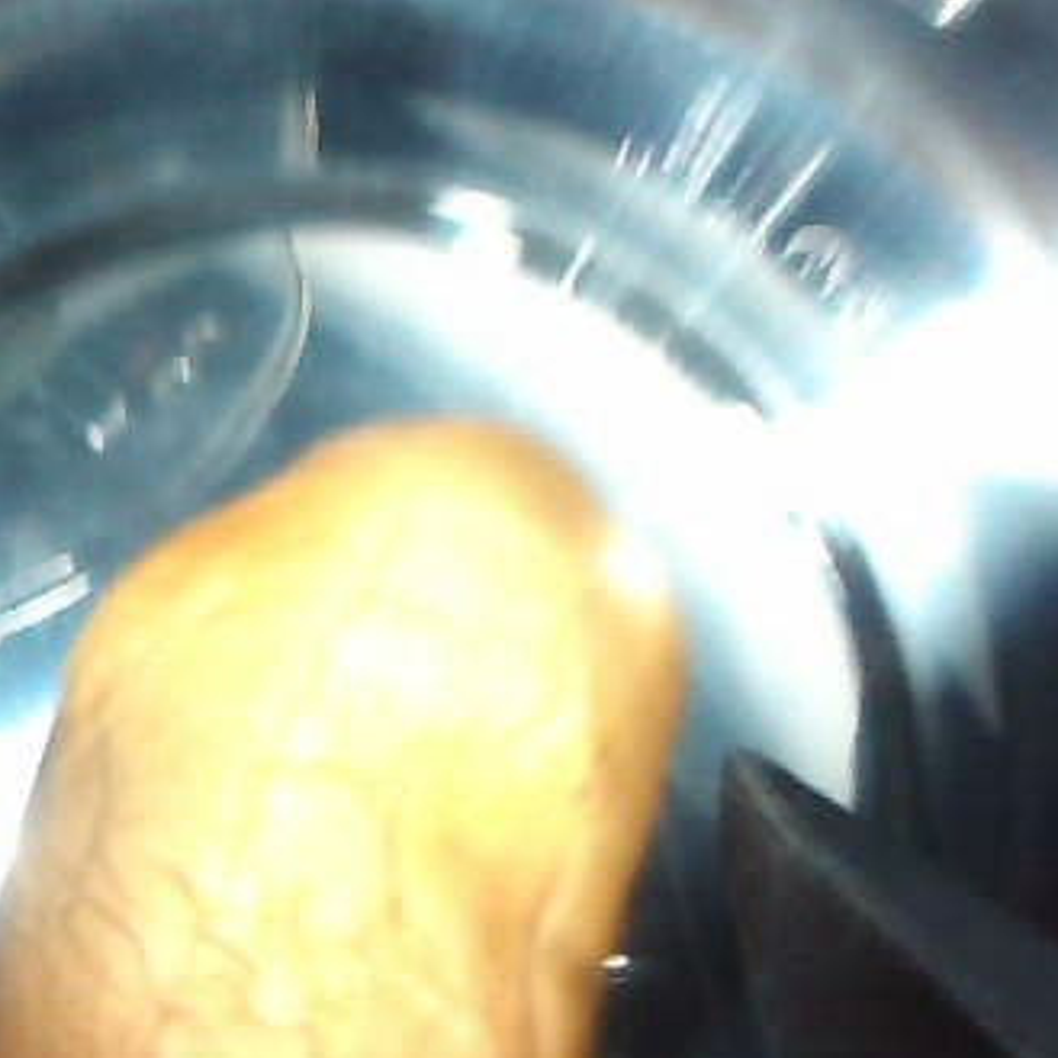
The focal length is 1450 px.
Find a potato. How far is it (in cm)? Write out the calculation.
Pixel: (310, 918)
Endpoints: (36, 788), (617, 917)
Span in pixels = √((617 - 36)² + (917 - 788)²) = 595 px
Real span ≈ 4.1 cm
Depth = focal length × real span / span in pixels = 1450 × 4.1 / 595 = 10.0 cm
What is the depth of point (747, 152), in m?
0.151
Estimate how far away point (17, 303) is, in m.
0.172
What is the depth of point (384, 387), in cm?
16.8
